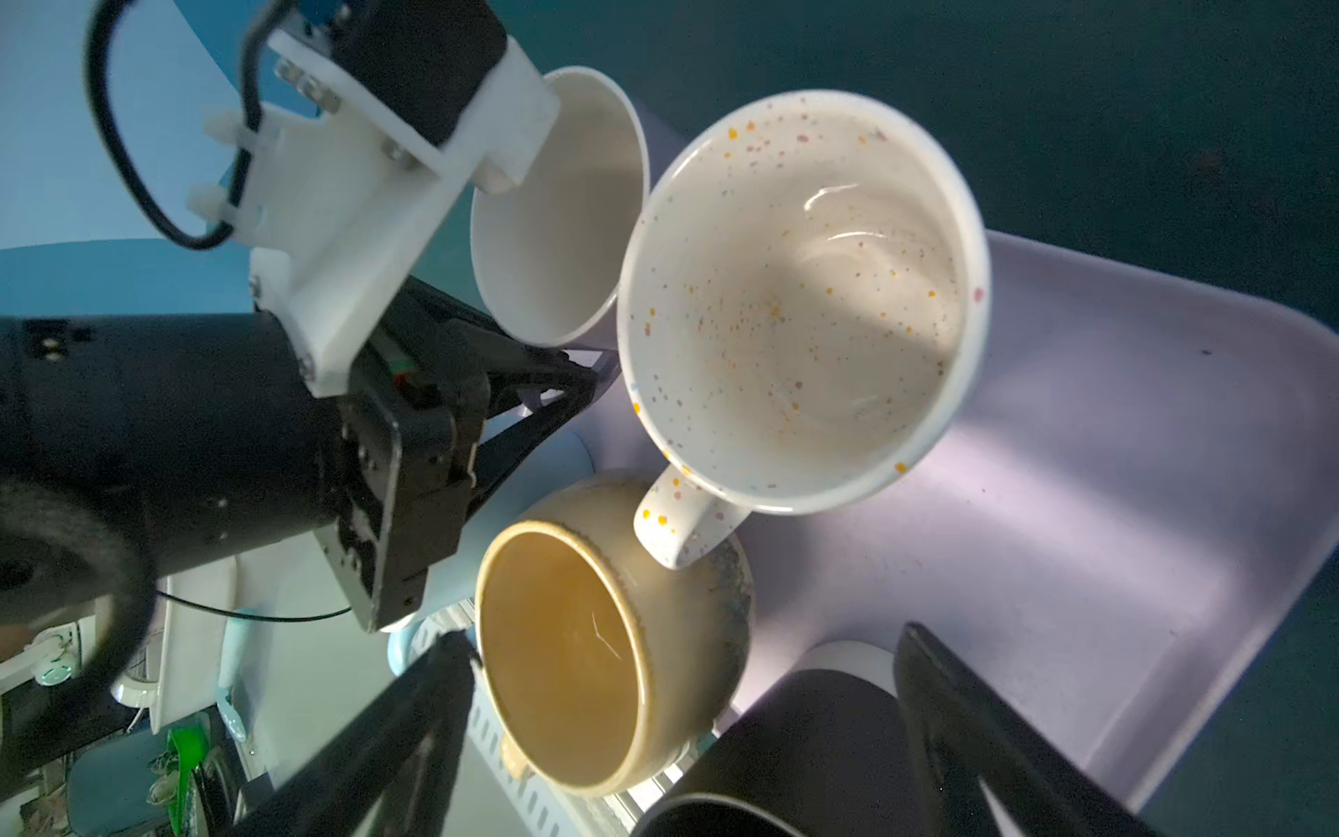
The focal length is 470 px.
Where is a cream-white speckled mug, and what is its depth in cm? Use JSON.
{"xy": [797, 290], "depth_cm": 19.5}
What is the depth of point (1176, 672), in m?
0.137
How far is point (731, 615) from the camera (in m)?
0.164
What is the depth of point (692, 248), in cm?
14.1
